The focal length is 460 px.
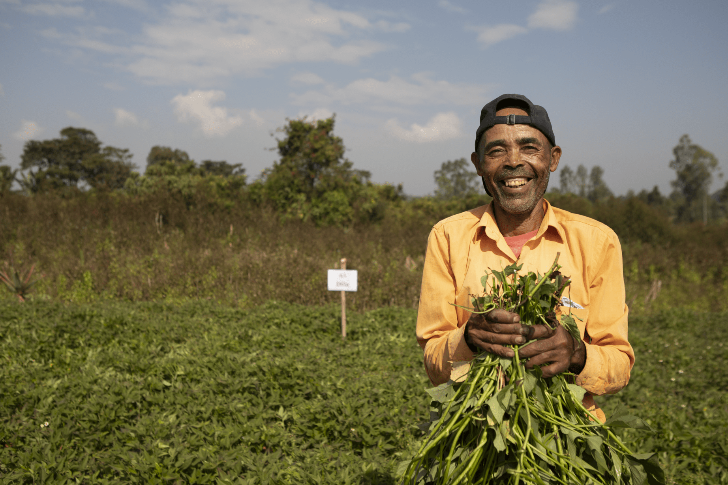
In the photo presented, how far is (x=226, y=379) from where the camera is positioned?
435cm

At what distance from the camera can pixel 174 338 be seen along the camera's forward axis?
5809 mm

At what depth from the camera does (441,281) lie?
1705mm

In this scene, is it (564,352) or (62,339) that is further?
(62,339)

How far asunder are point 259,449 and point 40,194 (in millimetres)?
13159

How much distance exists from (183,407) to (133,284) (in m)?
5.92

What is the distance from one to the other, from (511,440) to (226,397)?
3.53m

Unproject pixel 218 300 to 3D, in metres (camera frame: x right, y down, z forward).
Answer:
(-2.72, 1.09, 8.58)

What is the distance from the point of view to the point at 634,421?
1.24 m

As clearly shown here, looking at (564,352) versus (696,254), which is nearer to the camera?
(564,352)

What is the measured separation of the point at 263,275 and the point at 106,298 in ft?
9.65

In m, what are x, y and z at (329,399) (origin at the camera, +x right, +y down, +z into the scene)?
(-0.31, 1.41, 4.10)

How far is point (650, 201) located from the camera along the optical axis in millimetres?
49578

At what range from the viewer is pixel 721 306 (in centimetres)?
1198

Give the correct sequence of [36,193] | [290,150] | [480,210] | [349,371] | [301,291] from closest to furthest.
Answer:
[480,210], [349,371], [301,291], [36,193], [290,150]

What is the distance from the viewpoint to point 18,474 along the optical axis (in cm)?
288

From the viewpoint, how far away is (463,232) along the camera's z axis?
1758mm

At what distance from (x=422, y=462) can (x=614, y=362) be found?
701mm

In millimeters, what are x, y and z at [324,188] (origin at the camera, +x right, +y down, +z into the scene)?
(-1378, -1887, 16041)

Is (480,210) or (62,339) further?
(62,339)

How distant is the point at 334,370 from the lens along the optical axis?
484 centimetres

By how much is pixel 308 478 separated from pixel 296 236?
9248 millimetres

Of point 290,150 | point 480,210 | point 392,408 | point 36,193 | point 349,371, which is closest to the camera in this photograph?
point 480,210
